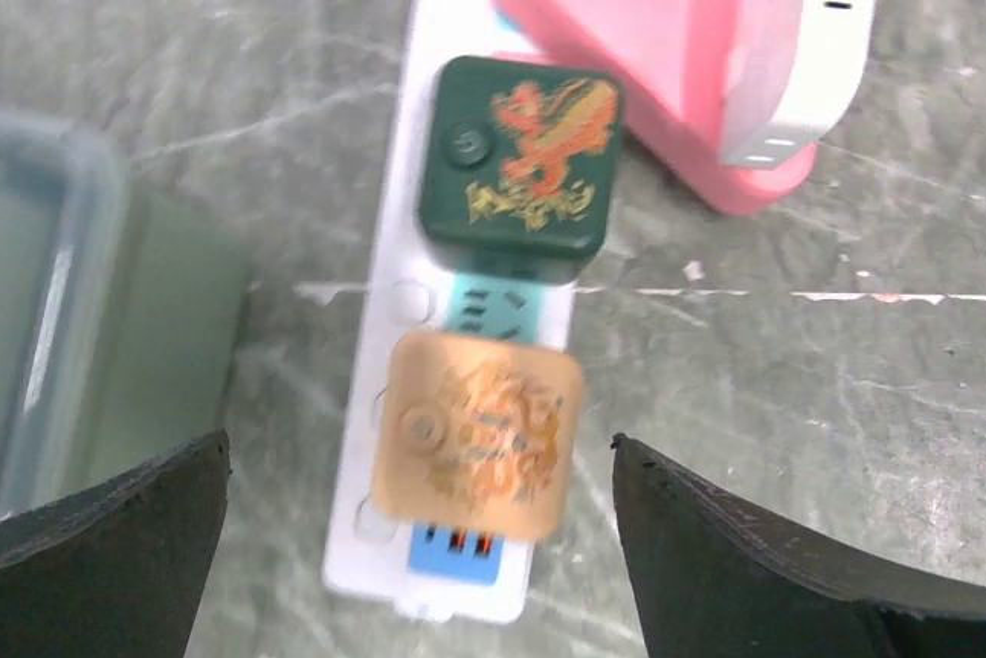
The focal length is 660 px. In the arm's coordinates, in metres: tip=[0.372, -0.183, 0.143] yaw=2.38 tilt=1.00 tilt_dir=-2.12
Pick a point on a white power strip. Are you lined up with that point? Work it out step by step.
White power strip: pixel (458, 29)
Where the gripper would land if lowered straight down: (470, 442)
Gap right in the picture ≈ -0.019 m
Gap up in the picture ≈ 0.153 m
Picture right, in the arm's axes = (cos(yaw), sin(yaw)) = (cos(2.38), sin(2.38)) = (-0.724, 0.690)
Picture up, in the arm's axes = (-sin(yaw), cos(yaw)) = (-0.690, -0.724)
Move = gap right × picture right + gap up × picture up = -0.019 × (-0.724, 0.690) + 0.153 × (-0.690, -0.724) = (-0.092, -0.124) m
New position = tip + move = (0.372, -0.183) + (-0.092, -0.124) = (0.280, -0.307) m
Distance to move = √((-0.092)² + (-0.124)²) = 0.154 m
Lined up (within 0.02 m)? 0.154 ≥ 0.02, so no
